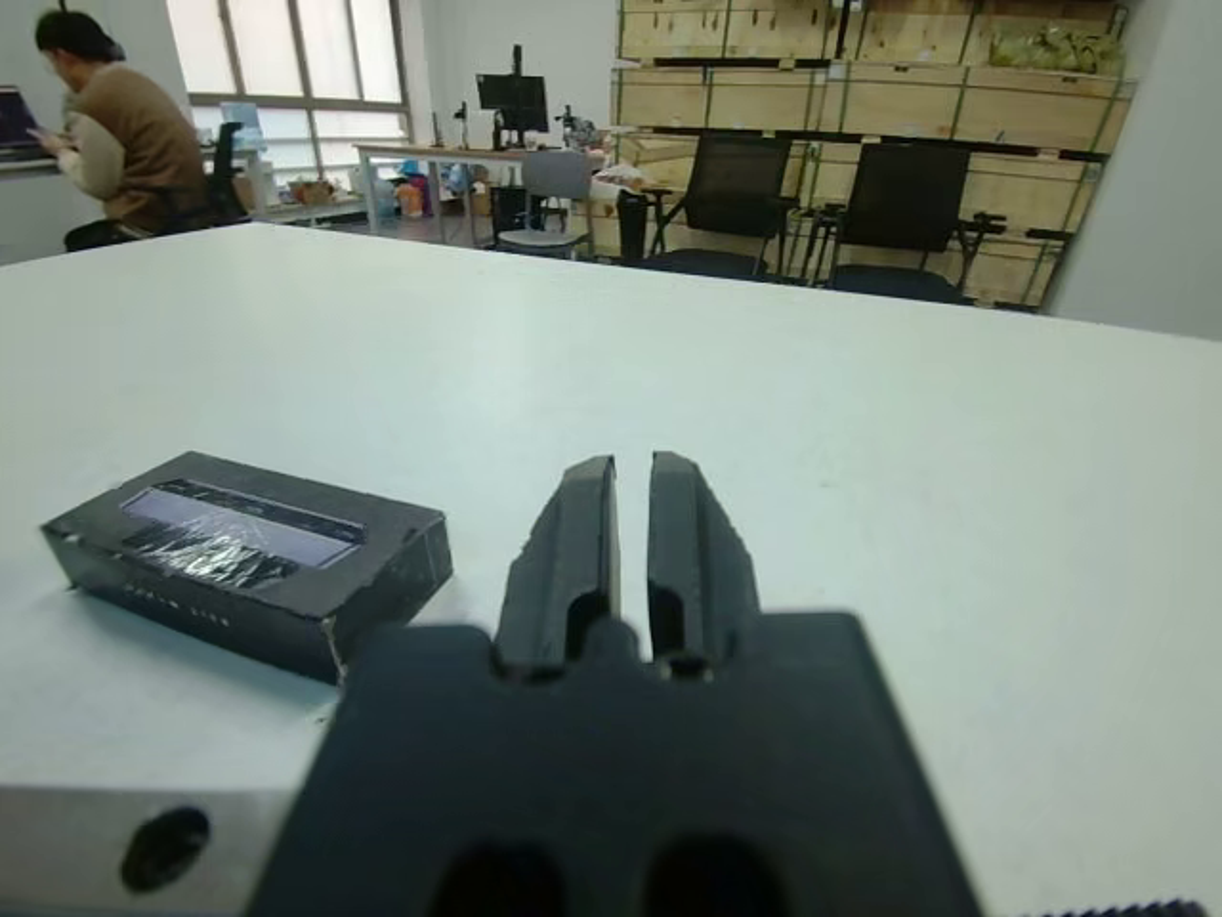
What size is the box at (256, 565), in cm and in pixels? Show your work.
Physical size ≈ 12.1 cm
Edge pixels: (57, 517), (421, 605)
Apparent size = √((421 − 57)² + (605 − 517)²) = 374 px
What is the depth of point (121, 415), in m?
0.302
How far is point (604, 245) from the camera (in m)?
3.202
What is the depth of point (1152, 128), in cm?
212.7
